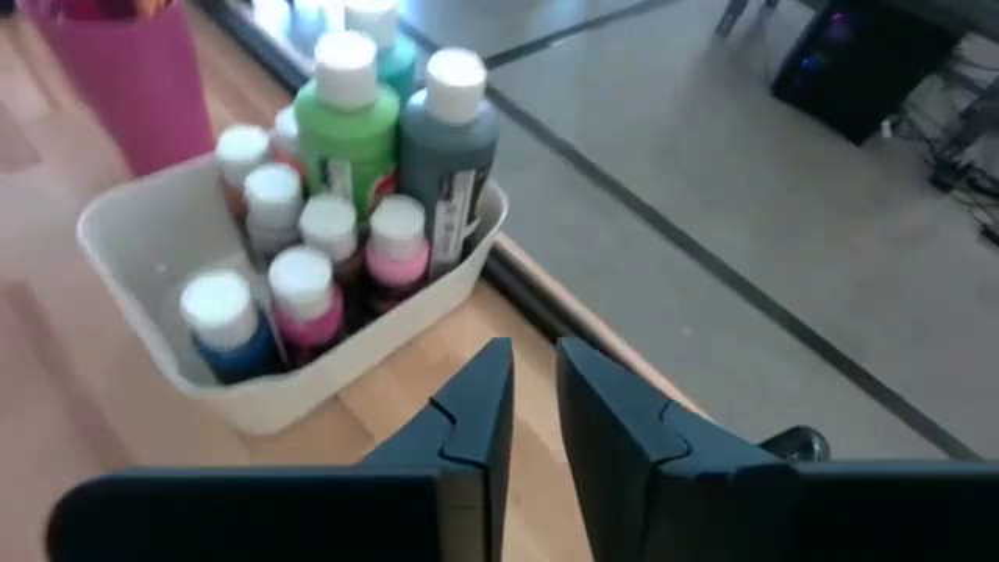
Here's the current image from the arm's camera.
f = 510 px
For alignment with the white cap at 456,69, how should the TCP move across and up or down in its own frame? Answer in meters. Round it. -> 0.03 left and 0.06 up
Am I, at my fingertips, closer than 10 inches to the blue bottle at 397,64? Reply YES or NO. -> YES
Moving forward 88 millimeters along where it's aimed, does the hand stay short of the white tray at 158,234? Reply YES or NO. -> YES
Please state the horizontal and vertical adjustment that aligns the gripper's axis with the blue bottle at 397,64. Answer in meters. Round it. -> 0.06 left and 0.07 up
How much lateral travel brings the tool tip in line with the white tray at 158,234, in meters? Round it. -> 0.21 left
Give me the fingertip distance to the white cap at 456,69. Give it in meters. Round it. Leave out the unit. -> 0.17
